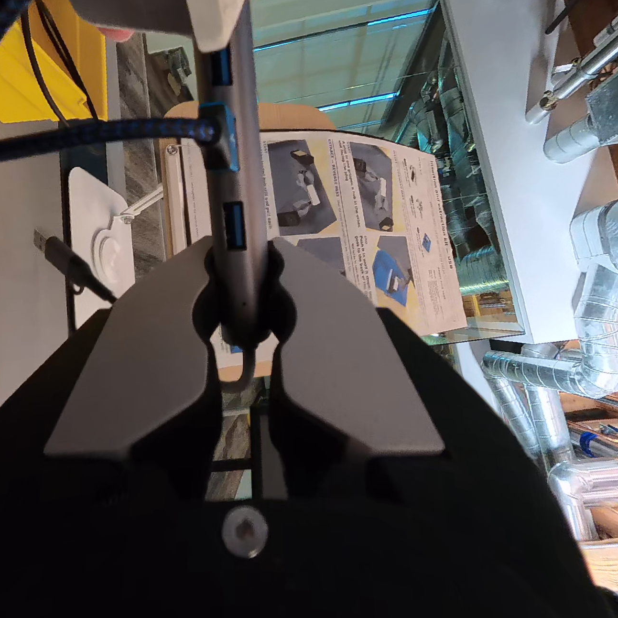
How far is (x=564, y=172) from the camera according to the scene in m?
2.80

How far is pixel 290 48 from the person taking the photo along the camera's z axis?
3.97 metres

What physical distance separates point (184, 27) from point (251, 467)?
0.95m

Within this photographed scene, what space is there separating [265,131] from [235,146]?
0.43m

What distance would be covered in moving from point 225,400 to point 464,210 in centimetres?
338.9

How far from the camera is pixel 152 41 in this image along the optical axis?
292.5 cm

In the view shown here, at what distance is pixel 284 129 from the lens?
0.48 meters

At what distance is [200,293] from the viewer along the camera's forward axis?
0.10 meters

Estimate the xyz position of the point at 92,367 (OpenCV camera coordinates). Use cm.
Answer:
(-4.5, 1.2, 7.5)

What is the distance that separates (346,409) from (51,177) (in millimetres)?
463

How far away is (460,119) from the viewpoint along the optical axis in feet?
11.77

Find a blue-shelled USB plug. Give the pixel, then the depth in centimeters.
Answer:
(222, 142), 8.2 centimeters

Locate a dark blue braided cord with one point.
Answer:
(40, 147)

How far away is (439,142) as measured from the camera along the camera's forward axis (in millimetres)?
4165

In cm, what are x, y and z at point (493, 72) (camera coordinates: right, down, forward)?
(128.8, -170.7, 280.2)

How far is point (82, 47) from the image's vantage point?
1.069 ft
